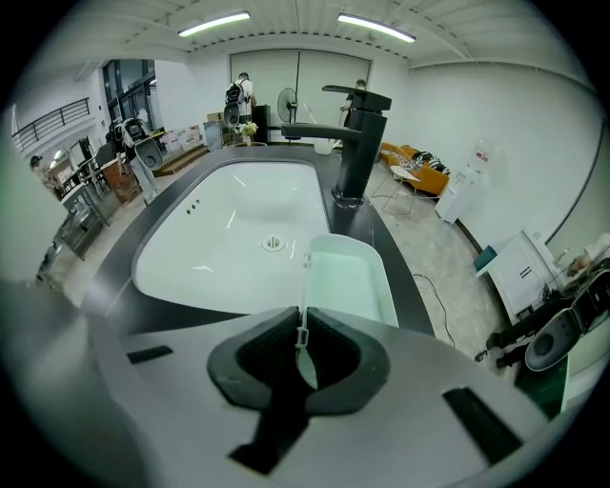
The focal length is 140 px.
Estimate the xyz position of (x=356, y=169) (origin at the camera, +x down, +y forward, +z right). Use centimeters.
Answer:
(-11.5, 21.6, 8.7)

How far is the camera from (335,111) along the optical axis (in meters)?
2.997

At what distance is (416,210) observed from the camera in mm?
1764

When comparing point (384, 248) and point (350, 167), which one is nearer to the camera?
point (384, 248)

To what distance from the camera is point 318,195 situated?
28.7 centimetres

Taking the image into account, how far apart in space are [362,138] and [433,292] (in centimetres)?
137.1

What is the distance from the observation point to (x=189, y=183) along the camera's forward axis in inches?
11.46

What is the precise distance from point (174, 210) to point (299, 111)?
394.9 cm

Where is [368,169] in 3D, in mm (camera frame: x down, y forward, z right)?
(-116, 215, 107)

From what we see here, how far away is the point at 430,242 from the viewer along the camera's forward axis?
1320mm

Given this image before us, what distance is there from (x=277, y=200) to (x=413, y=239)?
5.112ft

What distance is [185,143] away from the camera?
2.704m

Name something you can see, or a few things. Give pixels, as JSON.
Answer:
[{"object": "pale green container", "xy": [348, 282]}]

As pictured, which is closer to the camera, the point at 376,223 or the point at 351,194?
the point at 376,223

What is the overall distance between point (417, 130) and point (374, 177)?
1802 mm

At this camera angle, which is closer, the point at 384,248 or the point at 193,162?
the point at 384,248

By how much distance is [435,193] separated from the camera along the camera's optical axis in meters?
2.007

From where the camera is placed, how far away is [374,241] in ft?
0.636
